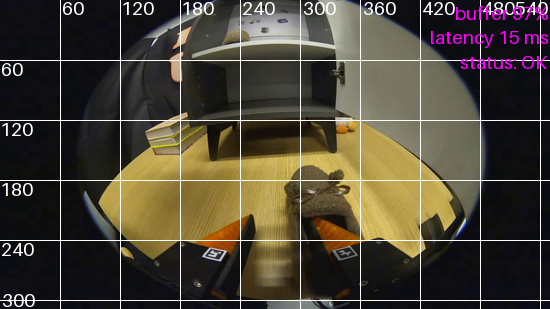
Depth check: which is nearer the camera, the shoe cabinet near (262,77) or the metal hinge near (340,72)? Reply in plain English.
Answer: The closer one is the metal hinge.
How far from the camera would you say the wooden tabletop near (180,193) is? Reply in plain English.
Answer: Its depth is about 23.8 cm.
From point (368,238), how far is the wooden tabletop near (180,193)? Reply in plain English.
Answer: About 34.9 cm, straight-line.
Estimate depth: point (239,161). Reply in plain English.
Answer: It's 33.2 cm away.
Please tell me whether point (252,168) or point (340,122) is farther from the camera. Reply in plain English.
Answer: I think point (340,122).
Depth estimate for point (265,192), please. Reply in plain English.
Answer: Looks like 23.7 cm.
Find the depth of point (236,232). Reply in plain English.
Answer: The depth is 10.8 cm.
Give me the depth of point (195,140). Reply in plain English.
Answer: Looks like 45.4 cm.
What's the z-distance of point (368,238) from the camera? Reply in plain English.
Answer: Its depth is about 13.3 cm.
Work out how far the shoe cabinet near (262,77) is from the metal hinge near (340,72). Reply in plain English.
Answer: It comes to 30.7 cm.
